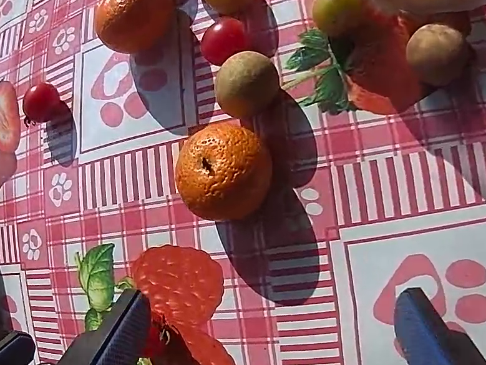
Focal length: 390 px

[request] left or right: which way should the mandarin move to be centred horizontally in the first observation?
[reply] Right
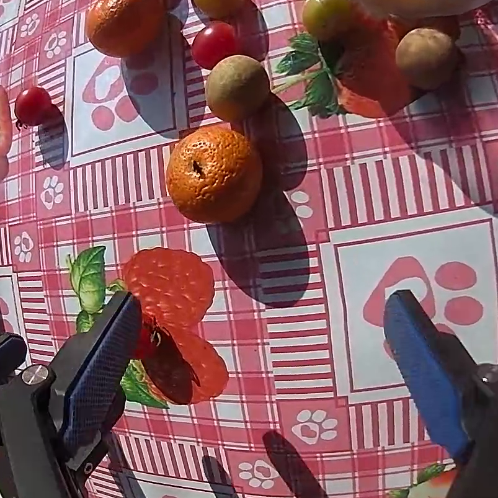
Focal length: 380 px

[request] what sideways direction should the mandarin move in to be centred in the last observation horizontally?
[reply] Right
